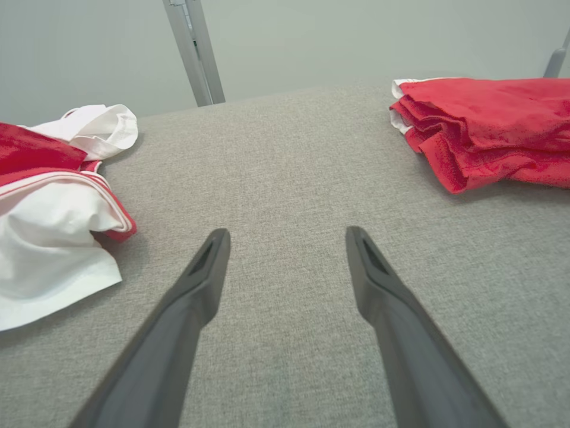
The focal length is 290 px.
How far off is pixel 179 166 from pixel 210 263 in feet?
0.66

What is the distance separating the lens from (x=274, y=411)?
131 millimetres

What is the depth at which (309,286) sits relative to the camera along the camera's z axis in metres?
0.17

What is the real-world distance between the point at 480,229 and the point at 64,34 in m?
0.78

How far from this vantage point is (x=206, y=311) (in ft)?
0.28

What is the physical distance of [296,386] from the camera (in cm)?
13.7

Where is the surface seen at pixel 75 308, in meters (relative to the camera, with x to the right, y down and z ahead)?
(-0.128, 0.058, 0.171)

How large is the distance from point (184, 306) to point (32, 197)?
138mm

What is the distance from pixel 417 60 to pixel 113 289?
2.672ft

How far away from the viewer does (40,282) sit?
0.16 metres

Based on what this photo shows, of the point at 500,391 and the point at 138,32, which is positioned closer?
the point at 500,391

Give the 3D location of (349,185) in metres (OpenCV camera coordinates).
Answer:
(0.049, -0.022, 0.227)

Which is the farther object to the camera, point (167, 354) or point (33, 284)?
point (33, 284)

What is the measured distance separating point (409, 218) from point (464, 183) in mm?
47

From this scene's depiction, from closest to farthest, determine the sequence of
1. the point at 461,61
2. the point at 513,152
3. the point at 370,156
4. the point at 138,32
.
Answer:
1. the point at 513,152
2. the point at 370,156
3. the point at 138,32
4. the point at 461,61

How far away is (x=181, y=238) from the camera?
202mm

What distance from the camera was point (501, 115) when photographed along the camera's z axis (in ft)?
0.63

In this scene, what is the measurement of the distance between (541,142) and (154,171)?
0.976 ft

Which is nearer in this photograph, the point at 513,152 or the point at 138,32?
the point at 513,152

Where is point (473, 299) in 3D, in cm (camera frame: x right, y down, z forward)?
(10.1, 4.6, 15.8)

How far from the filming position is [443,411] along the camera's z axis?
55mm

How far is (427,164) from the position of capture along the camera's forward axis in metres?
0.24

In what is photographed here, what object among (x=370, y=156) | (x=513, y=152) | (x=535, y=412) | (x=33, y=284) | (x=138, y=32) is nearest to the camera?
(x=535, y=412)
